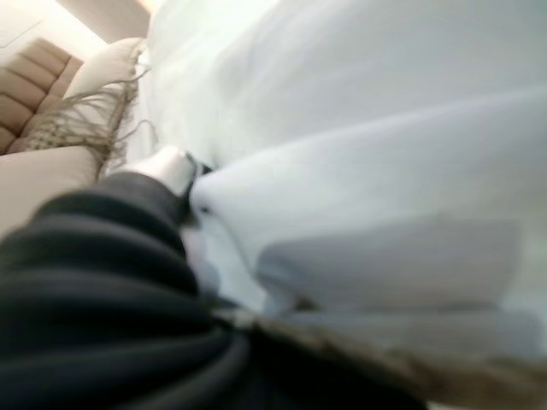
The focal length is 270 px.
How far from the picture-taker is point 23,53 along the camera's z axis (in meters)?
1.42

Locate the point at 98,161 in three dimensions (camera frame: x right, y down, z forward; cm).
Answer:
(-48.7, -8.2, 85.9)

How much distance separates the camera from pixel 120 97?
3.497 feet

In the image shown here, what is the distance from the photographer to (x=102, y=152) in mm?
880

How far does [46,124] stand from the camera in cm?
95.6

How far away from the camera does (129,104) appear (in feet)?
3.49

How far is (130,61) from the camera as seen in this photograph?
4.360ft

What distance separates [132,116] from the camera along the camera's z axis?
94.4 centimetres

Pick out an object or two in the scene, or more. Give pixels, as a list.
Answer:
- duvet (367, 128)

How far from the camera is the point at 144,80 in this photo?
1.11 m
